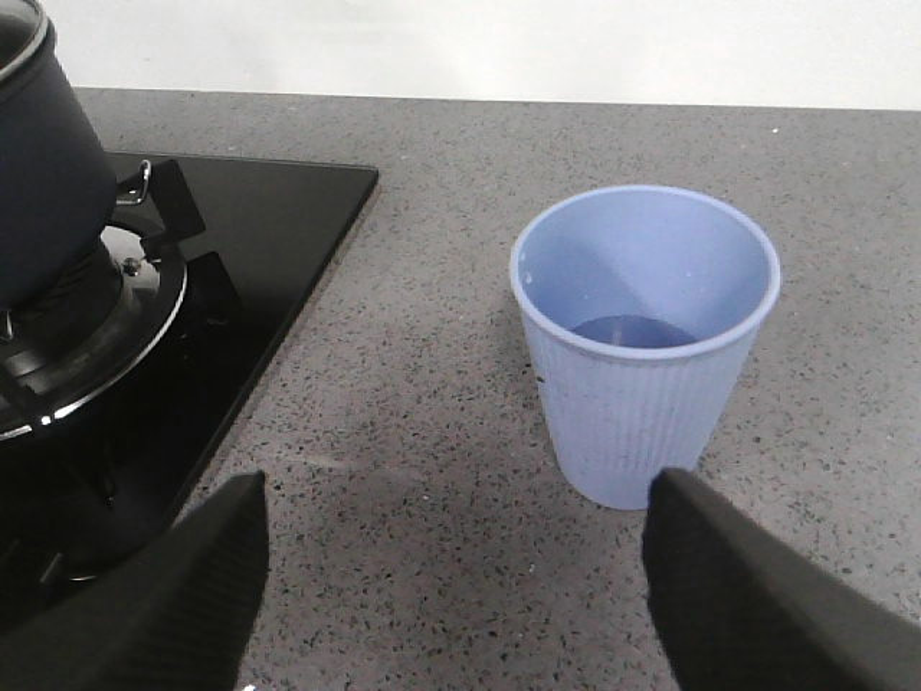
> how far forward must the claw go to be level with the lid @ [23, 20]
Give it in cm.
Around 24.9 cm forward.
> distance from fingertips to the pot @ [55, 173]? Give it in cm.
Around 27.8 cm, I'd say.
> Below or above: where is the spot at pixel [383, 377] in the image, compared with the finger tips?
In the image, the spot at pixel [383, 377] is above the finger tips.
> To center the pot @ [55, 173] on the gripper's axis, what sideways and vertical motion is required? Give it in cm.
The sideways and vertical offset from the gripper's axis to the pot @ [55, 173] is 17.5 cm left and 2.7 cm up.
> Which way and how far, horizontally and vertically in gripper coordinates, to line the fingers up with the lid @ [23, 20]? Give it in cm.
To line the gripper up with the lid @ [23, 20] in its own frame, it should move 19.4 cm left and 8.9 cm up.
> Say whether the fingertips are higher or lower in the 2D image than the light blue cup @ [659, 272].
In the 2D image, the fingertips appear lower than the light blue cup @ [659, 272].
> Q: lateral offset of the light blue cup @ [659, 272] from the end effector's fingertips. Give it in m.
It's 0.073 m right.
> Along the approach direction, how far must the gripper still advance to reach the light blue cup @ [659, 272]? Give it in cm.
Estimated 15.3 cm.
